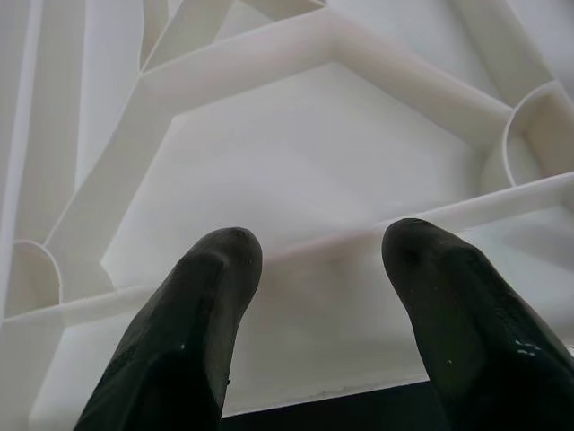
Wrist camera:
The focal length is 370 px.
From the camera's point of view, is point (142, 211) or point (330, 385) farther away? Answer: point (142, 211)
How far is it from point (138, 185) over to point (142, 211)? Answer: 1.3 centimetres
How far away does point (352, 228) sit from the point where this was shot? Answer: 12.2 centimetres
Depth reading at point (138, 185)? Answer: 16.2 centimetres
At what distance from the camera does point (377, 189) appear? Answer: 13.3 centimetres
Estimate depth: point (537, 213). Answer: 11.3 centimetres
What is the distance between point (330, 385) and point (352, 228), measured point to point? Answer: 4.8 centimetres
Depth of point (40, 373) from the viewer? Answer: 13.1 centimetres
